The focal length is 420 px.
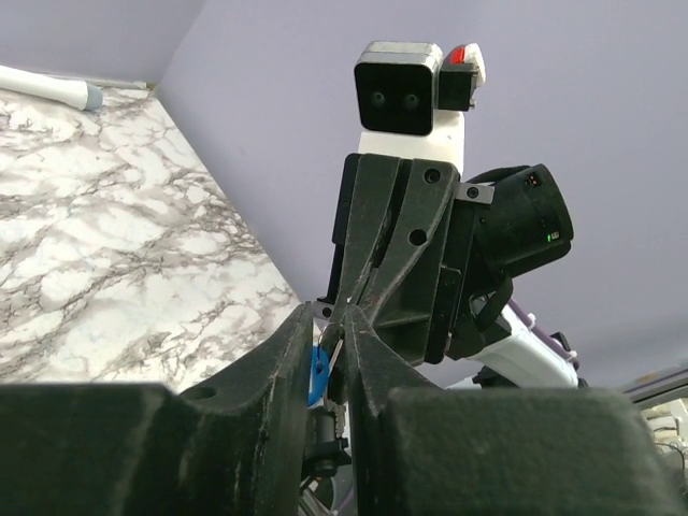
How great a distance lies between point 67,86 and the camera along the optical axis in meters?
0.705

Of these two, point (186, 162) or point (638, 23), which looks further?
point (186, 162)

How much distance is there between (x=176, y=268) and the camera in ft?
2.337

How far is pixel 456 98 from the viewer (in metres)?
0.217

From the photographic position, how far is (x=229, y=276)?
2.588ft

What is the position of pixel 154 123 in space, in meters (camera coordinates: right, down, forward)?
(-0.399, -0.290, 0.865)

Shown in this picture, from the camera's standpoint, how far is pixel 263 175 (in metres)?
0.902

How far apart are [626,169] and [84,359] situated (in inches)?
31.79

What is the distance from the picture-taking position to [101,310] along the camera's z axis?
58.6 cm

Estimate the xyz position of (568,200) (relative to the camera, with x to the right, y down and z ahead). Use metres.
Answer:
(0.355, -0.100, 0.670)

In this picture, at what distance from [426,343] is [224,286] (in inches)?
24.09

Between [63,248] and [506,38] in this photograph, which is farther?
[506,38]

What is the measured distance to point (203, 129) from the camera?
935mm

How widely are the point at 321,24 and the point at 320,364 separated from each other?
0.770m

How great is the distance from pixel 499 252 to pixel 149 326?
0.532m

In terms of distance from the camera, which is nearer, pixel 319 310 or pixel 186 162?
pixel 319 310

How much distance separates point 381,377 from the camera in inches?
3.32
